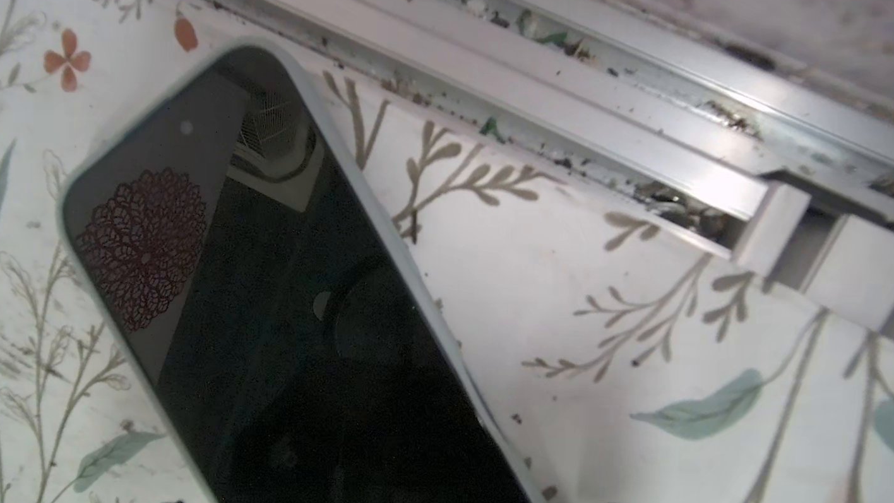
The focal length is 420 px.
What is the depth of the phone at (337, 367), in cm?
10.7
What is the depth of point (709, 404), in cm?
9.9
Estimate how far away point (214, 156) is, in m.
0.101
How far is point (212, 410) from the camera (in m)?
0.107
